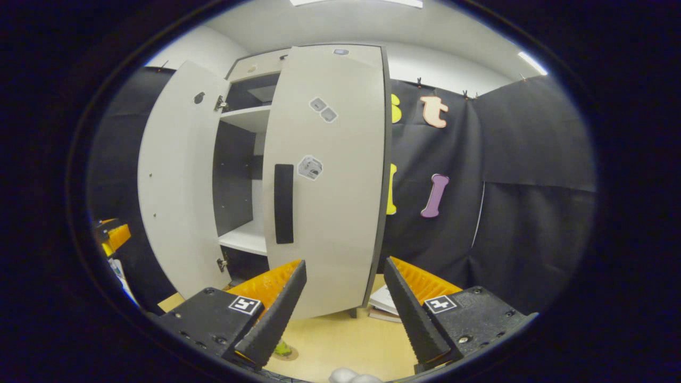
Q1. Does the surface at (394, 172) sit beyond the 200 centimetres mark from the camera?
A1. No.

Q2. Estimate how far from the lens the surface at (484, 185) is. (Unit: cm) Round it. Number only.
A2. 81

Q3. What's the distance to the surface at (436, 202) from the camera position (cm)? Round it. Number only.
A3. 90

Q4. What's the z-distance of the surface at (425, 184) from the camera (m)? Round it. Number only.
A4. 0.89

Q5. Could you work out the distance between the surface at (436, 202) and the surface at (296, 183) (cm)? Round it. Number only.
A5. 86

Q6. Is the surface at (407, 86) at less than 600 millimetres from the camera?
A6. No.

